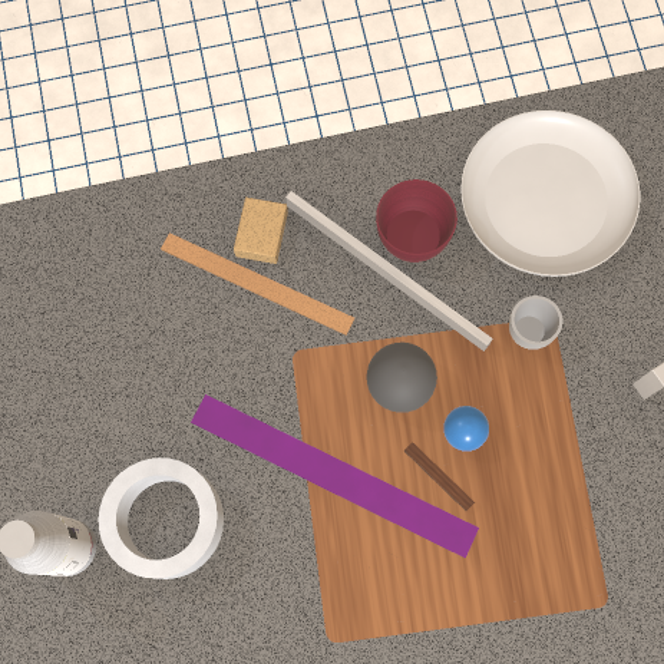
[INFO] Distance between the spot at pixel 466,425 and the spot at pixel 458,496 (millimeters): 71
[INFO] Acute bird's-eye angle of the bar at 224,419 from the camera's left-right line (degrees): 26
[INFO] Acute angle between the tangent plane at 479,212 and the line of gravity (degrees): 67
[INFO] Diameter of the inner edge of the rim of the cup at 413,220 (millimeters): 75
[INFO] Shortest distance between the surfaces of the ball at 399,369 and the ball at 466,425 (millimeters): 23
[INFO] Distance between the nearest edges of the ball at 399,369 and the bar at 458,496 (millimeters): 30
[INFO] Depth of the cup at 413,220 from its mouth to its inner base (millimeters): 49
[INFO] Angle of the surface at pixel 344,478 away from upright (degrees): 90
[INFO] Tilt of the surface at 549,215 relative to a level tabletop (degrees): 0
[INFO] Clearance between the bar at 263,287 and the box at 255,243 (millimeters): 7
